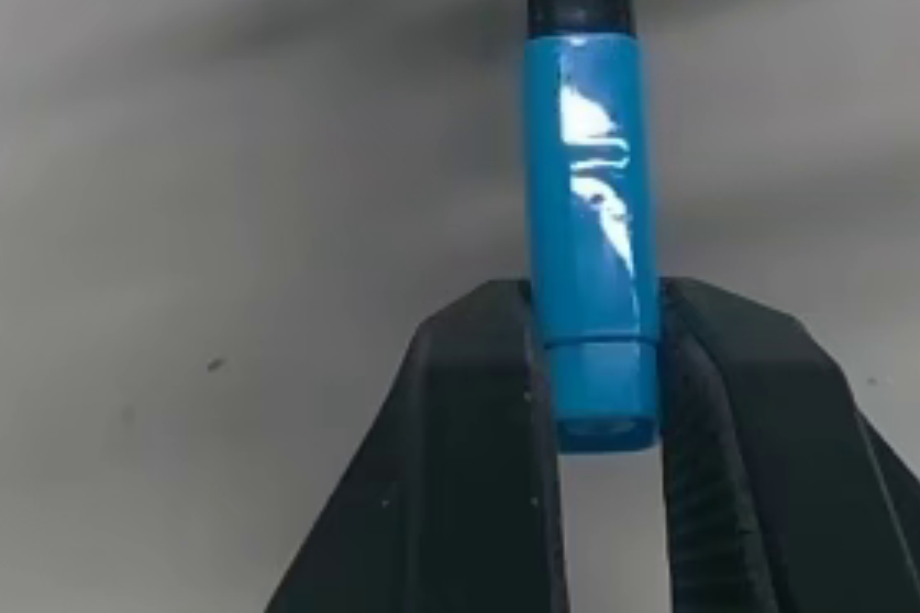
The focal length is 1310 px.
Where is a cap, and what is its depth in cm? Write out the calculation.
Location: (588, 219)
Edge pixels: (576, 36), (607, 450)
Apparent span = sqrt((607 - 576)^2 + (450 - 36)^2) = 415 px
Physical span: about 3.3 cm
Distance = focal length * physical span / apparent span = 1310 * 3.3 / 415 = 10.4 cm
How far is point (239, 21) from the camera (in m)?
0.222
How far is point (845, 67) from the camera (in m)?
0.172
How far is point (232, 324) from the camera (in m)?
0.187
